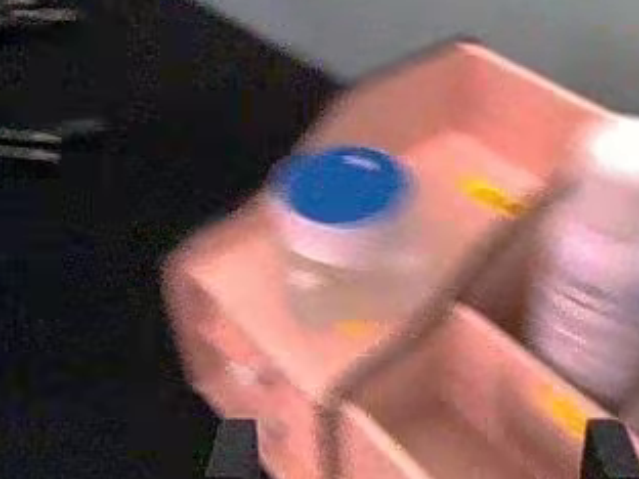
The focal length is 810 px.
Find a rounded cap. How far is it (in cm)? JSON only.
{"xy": [341, 199], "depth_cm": 31.1}
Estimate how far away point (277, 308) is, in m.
0.34
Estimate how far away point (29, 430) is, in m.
0.40
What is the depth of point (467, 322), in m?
0.31
